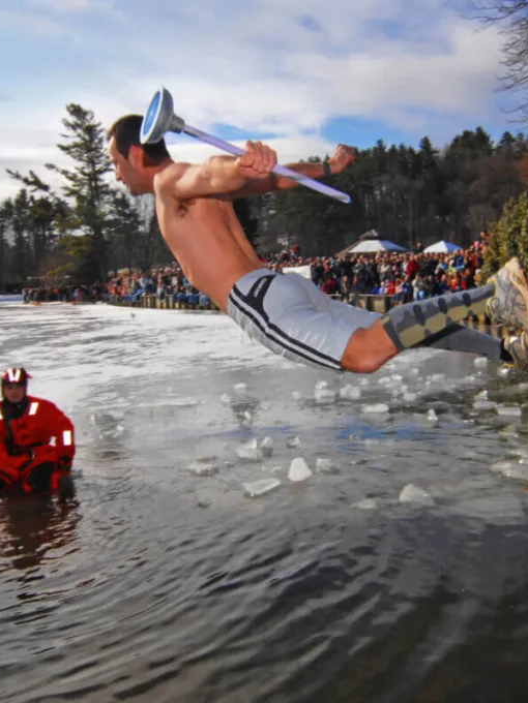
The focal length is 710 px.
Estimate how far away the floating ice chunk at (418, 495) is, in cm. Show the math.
Opposite edges: (398, 496), (433, 497)
Actual span ≈ 21.1 cm
Span in the image = √((433 − 398)² + (497 − 496)²) = 35 px
Depth = focal length × actual span ÷ span in the image = 710 × 21.1 ÷ 35 = 428.0 cm
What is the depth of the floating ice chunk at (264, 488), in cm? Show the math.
Opposite edges: (243, 491), (281, 481)
Actual span ≈ 25.2 cm
Span in the image = √((281 − 243)² + (491 − 481)²) = 39 px
Depth = focal length × actual span ÷ span in the image = 710 × 25.2 ÷ 39 = 458.8 cm
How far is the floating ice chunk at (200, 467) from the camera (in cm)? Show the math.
Opposite edges: (186, 468), (218, 468)
Actual span ≈ 23.6 cm
Span in the image = 218 − 186 = 32 px
Depth = focal length × actual span ÷ span in the image = 710 × 23.6 ÷ 32 = 523.6 cm
